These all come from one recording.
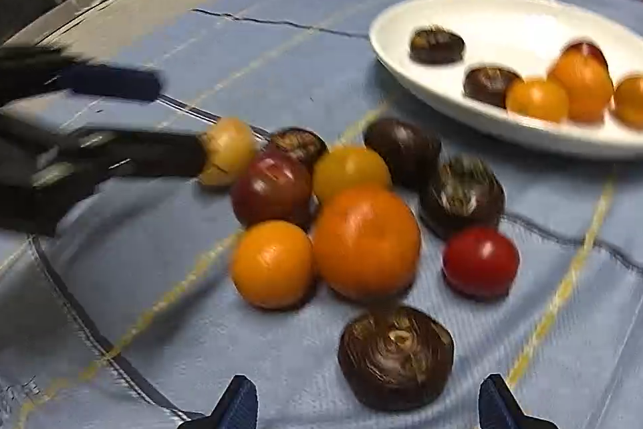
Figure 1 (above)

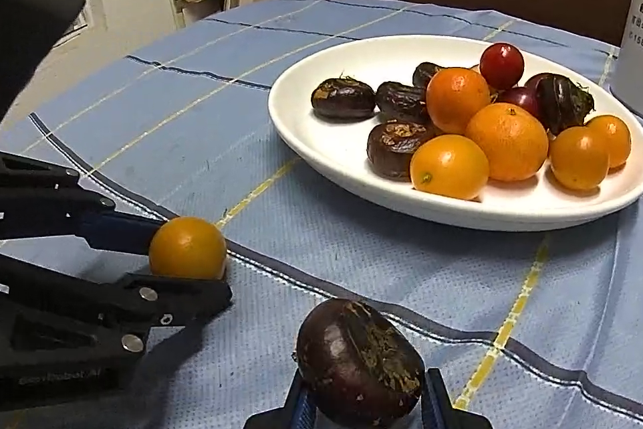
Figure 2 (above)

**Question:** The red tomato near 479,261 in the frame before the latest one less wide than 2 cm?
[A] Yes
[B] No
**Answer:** [B] No

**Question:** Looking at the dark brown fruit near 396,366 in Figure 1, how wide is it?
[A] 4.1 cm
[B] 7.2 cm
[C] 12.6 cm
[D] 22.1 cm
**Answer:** [A] 4.1 cm

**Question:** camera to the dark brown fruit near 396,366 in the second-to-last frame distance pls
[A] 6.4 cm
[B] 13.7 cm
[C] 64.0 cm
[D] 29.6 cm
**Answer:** [B] 13.7 cm

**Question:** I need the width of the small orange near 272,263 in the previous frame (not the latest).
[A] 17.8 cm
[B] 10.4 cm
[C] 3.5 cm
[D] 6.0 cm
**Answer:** [C] 3.5 cm

